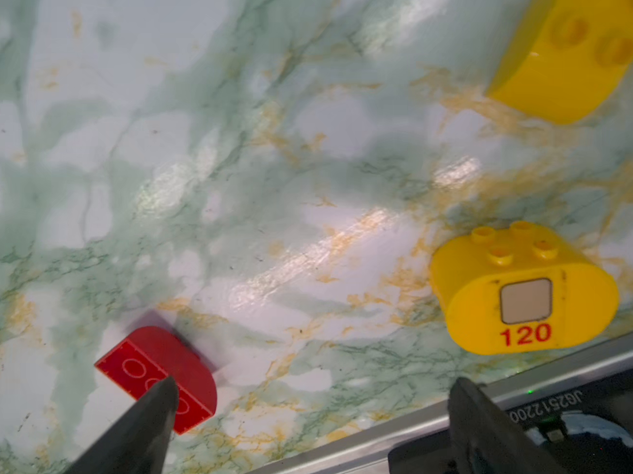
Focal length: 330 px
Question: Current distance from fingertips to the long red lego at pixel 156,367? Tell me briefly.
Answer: 4.6 inches away.

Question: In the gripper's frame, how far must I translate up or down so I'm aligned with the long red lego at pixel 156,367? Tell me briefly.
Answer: Move 2.3 inches down.

